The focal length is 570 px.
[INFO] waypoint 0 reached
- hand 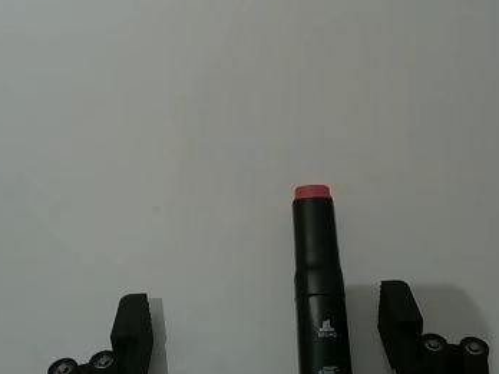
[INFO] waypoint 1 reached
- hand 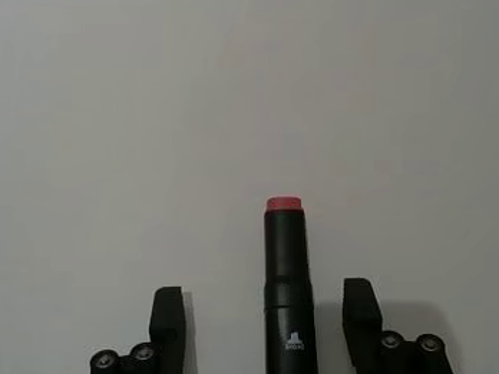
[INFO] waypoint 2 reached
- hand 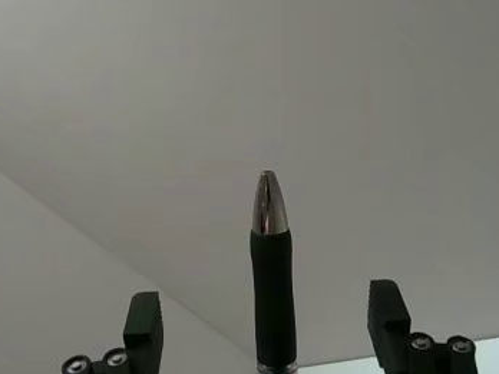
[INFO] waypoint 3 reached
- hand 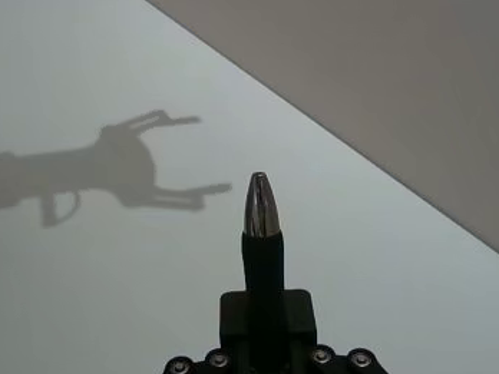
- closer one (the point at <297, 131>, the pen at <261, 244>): The pen at <261, 244>
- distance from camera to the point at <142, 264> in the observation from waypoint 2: 84.4 cm
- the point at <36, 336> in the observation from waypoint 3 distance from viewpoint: 38.8 cm
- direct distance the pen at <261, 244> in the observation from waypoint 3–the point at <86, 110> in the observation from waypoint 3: 44.3 cm
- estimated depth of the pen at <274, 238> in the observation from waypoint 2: 15.0 cm
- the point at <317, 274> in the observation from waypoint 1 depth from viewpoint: 20.5 cm
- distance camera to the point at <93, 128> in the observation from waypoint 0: 23.3 cm
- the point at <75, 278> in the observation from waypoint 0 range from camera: 20.6 cm
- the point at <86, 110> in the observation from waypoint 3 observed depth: 55.5 cm
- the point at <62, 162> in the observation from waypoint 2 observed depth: 69.7 cm
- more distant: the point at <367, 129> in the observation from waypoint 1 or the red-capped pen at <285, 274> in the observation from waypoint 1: The point at <367, 129> in the observation from waypoint 1
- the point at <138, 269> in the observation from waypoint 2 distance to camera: 87.2 cm
